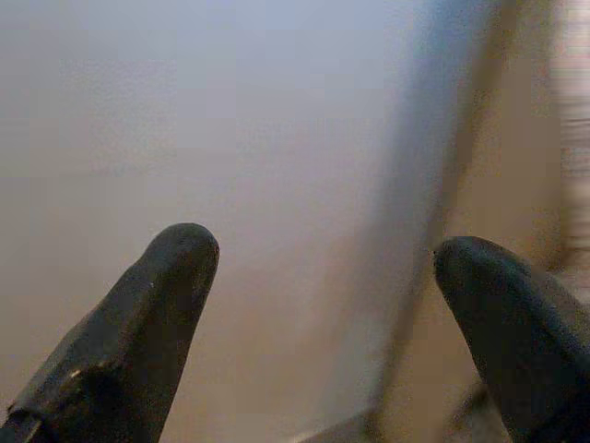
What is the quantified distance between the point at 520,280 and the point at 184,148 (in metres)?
0.301

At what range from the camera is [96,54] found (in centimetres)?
26.1

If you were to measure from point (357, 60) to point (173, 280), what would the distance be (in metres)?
0.339

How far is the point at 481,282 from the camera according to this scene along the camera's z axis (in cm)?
8.3

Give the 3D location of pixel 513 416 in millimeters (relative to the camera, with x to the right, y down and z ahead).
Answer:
(42, 38, 73)

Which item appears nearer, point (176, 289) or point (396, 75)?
point (176, 289)

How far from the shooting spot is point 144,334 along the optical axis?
64 mm

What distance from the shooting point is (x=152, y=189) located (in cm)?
33.5

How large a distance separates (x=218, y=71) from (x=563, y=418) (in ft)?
1.015

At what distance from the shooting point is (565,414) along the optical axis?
0.198 feet

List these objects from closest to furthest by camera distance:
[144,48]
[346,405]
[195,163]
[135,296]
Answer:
[135,296] → [144,48] → [195,163] → [346,405]

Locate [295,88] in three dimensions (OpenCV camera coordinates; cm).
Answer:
(-0.2, -12.4, 34.5)

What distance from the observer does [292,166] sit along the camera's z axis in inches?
15.42

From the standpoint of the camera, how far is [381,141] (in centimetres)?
43.0

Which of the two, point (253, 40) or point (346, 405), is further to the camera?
point (346, 405)

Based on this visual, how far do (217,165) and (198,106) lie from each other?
58 mm

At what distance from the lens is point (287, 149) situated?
14.83 inches

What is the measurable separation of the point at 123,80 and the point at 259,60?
0.109 metres

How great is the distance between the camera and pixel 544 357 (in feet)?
0.210

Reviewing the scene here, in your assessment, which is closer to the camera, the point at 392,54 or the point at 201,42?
the point at 201,42

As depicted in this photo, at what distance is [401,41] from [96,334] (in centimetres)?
39.0

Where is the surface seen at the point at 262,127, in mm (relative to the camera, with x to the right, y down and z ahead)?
(-33, -89, 352)

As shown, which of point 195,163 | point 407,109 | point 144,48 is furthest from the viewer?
point 407,109
